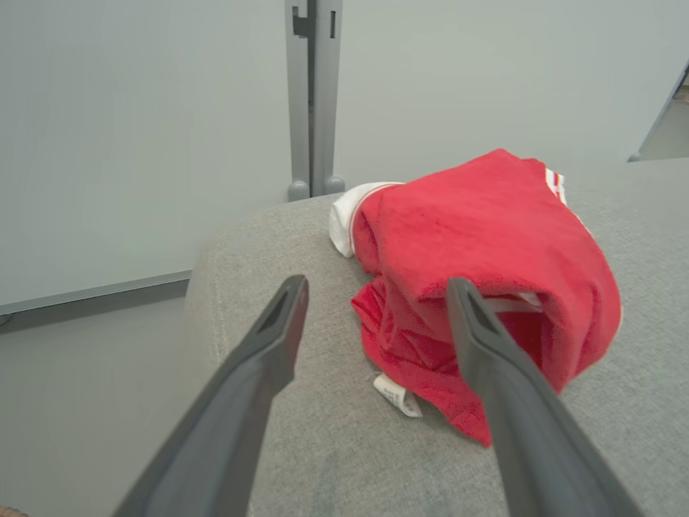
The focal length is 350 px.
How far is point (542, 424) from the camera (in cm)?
6.3
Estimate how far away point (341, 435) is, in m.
0.185
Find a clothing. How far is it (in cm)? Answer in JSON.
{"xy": [479, 223], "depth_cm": 16.0}
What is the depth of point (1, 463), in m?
0.435
